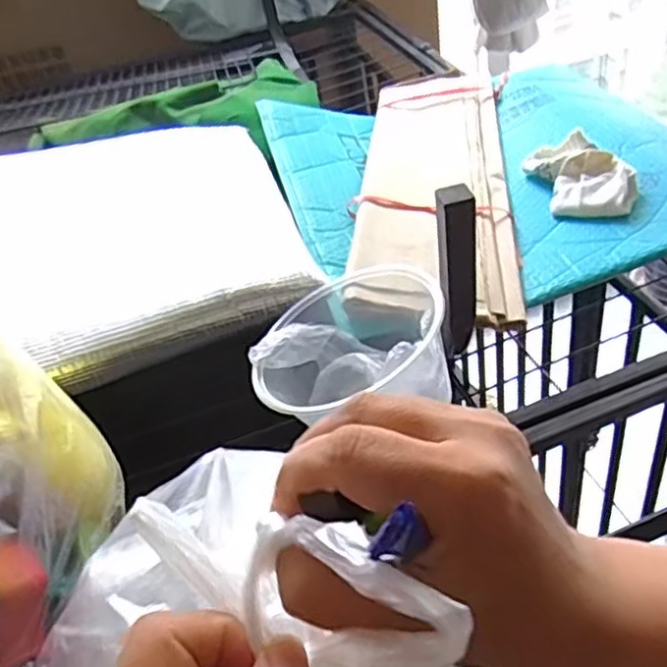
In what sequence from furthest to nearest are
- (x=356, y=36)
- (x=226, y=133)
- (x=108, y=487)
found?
1. (x=356, y=36)
2. (x=226, y=133)
3. (x=108, y=487)

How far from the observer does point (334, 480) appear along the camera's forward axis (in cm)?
20.3

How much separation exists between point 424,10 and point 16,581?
140.3 centimetres

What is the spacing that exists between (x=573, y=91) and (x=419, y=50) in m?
0.313

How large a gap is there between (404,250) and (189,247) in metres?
0.215

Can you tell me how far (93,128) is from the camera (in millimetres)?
910

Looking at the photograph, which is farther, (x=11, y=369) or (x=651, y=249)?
(x=651, y=249)

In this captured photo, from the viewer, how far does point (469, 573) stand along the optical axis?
0.197 meters

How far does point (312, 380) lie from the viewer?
0.535 metres

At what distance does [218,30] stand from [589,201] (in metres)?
0.837

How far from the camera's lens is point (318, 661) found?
21.3 cm

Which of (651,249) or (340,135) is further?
(340,135)

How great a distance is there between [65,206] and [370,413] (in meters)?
0.631

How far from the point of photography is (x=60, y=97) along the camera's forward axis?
1123mm

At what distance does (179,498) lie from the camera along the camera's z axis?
350 mm

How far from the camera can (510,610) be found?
203 mm

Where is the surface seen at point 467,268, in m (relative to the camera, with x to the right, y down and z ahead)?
(0.088, -0.043, 0.451)

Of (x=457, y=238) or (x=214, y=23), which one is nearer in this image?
(x=457, y=238)

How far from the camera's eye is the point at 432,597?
0.564 ft

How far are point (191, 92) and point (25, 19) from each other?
595 mm

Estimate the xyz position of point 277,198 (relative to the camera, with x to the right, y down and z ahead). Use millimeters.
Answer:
(-55, -136, 713)

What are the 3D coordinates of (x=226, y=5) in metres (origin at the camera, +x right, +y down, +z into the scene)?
(-0.180, -0.561, 1.222)

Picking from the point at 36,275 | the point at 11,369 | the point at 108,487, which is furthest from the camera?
the point at 36,275
